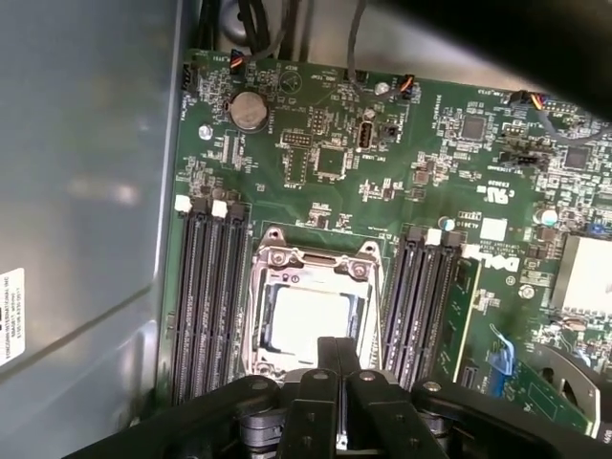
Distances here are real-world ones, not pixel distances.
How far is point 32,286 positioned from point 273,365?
13.7cm

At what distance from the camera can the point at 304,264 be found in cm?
21.4

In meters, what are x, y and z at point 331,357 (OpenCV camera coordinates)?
(0.009, 0.044, 0.135)

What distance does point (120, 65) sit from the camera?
153mm

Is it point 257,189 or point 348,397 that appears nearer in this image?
point 348,397

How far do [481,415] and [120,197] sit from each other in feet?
0.534

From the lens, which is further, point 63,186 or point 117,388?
point 117,388

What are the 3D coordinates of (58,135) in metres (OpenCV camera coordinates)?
(-0.083, -0.033, 0.125)

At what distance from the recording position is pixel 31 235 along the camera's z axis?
4.74 inches

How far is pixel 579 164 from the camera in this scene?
8.01 inches

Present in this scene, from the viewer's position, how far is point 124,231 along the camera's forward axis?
180 millimetres

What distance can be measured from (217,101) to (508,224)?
0.579 feet

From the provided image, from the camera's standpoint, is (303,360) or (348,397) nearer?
(348,397)

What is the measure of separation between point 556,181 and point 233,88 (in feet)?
0.606

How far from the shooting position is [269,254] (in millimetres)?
215

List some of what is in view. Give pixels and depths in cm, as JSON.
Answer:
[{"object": "pale silver-white square metal cpu", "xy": [304, 320], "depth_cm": 21.7}, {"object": "green circuit-patterned motherboard", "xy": [316, 187], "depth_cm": 21.3}]

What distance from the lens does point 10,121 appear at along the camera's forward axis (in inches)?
4.08

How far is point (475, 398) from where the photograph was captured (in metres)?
0.107
